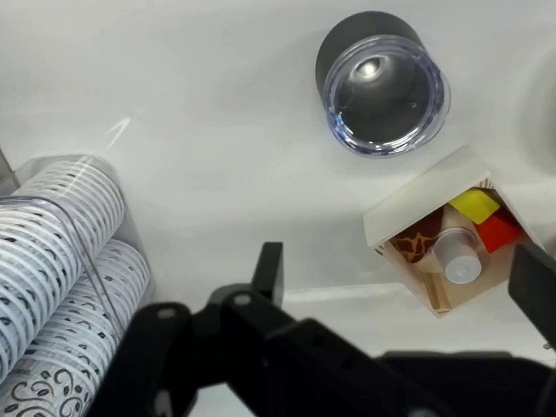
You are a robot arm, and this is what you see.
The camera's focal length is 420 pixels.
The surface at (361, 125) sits thirty centimetres from the camera.
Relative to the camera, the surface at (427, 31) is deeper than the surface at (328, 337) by twenty-six centimetres.
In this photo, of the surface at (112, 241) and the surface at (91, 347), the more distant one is the surface at (112, 241).
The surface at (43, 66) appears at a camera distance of thirty-nine centimetres.
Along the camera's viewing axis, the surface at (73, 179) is forty-one centimetres out.
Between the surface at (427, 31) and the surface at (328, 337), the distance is thirty-four centimetres.
